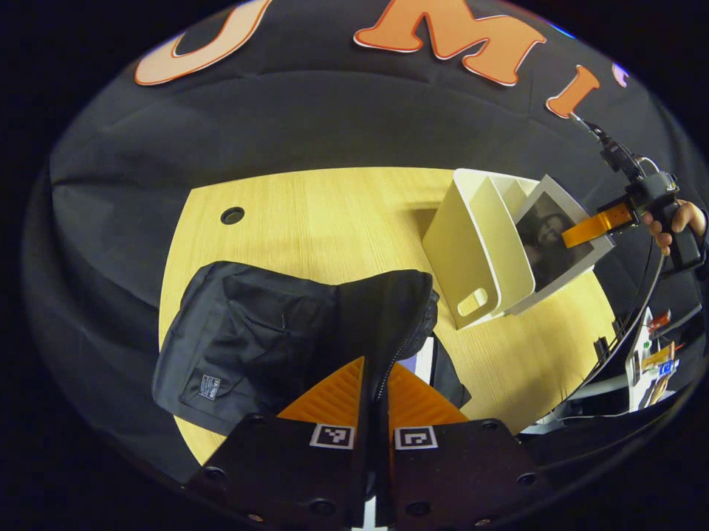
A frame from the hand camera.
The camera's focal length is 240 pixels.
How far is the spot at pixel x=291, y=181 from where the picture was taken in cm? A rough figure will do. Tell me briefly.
It's 53 centimeters away.
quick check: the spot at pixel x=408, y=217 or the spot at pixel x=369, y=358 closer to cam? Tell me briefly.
The spot at pixel x=369, y=358 is closer.
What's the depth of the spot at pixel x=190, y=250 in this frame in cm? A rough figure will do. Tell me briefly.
Depth: 41 centimeters.
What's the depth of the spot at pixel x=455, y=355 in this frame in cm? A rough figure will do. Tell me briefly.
Roughly 34 centimeters.
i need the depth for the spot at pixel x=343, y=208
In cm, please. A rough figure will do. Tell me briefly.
Looks like 49 centimeters.
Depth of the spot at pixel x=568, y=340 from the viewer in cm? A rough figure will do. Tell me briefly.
It's 36 centimeters away.
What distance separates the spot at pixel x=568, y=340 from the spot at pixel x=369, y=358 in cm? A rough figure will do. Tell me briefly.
Roughly 56 centimeters.
